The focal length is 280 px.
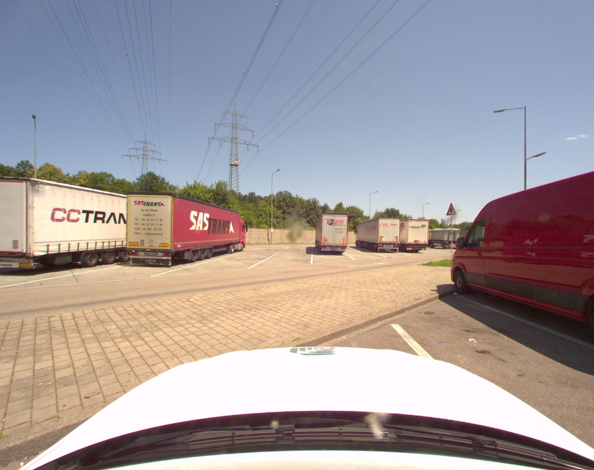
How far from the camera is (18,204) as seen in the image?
11.9m

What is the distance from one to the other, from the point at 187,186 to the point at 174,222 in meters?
30.4

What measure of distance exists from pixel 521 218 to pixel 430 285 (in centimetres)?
381

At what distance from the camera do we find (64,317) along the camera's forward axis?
517cm

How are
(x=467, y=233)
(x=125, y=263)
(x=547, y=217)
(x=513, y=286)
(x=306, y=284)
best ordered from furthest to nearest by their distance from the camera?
(x=125, y=263)
(x=306, y=284)
(x=467, y=233)
(x=513, y=286)
(x=547, y=217)

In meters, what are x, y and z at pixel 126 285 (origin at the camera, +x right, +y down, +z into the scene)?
(-5.92, 1.75, 9.93)

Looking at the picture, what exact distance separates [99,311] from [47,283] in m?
7.45

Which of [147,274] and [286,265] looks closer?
[147,274]

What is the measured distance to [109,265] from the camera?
1627 cm

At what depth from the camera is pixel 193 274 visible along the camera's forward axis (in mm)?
13316

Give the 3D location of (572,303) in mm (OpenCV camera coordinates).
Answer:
(4182, 1018, 4022)

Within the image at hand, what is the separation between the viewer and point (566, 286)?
165 inches

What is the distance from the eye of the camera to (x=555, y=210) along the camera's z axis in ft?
14.7

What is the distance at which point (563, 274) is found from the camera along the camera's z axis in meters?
4.20

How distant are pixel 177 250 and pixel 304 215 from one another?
4430 centimetres

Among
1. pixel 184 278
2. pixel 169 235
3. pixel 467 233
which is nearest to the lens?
pixel 467 233

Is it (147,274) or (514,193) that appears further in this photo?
(147,274)

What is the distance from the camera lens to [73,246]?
551 inches

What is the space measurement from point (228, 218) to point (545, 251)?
22.9 m

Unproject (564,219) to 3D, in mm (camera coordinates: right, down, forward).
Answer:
(4276, -244, 4278)

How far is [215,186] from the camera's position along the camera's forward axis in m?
47.7

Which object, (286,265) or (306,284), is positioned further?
(286,265)

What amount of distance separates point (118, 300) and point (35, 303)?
1947 millimetres
